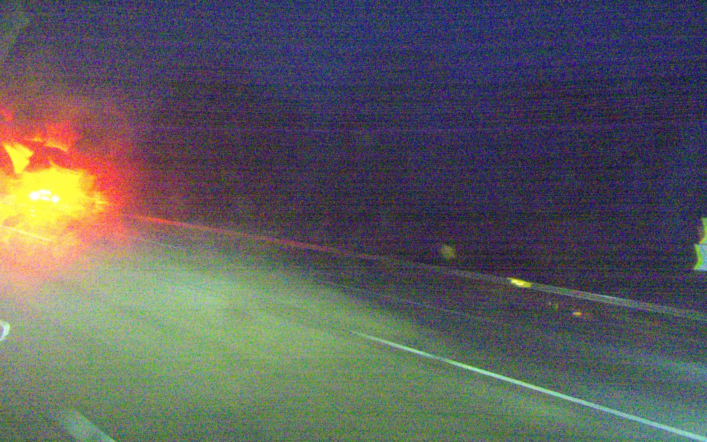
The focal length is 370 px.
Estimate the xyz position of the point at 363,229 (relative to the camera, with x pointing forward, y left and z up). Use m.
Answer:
(33.50, -0.91, -0.76)

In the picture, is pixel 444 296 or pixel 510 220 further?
pixel 510 220

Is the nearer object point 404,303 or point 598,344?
point 598,344

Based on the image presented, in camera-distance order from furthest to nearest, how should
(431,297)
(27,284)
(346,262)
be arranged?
(346,262)
(431,297)
(27,284)

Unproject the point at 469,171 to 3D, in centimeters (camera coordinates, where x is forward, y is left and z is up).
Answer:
(2712, -858, 347)

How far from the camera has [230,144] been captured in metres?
33.5

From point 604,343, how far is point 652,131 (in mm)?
8131

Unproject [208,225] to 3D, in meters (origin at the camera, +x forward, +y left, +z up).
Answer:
(48.66, 19.17, -0.53)

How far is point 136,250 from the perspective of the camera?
39.6 ft

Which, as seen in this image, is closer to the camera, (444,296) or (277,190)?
(444,296)

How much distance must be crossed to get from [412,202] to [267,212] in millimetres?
14569

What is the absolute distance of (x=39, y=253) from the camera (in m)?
9.00

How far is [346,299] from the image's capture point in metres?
8.65

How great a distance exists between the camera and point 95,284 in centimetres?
666

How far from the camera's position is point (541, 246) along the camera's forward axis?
2536 cm

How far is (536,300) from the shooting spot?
54.1 feet

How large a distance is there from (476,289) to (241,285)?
13.0 meters

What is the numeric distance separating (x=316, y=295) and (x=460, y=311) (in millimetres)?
3472

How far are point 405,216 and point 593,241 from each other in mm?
15877

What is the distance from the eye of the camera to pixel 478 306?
10.6 m

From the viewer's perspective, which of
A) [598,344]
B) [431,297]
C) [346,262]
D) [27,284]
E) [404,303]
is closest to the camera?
[27,284]

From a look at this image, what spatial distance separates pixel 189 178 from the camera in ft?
176

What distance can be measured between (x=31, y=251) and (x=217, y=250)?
8.37 m
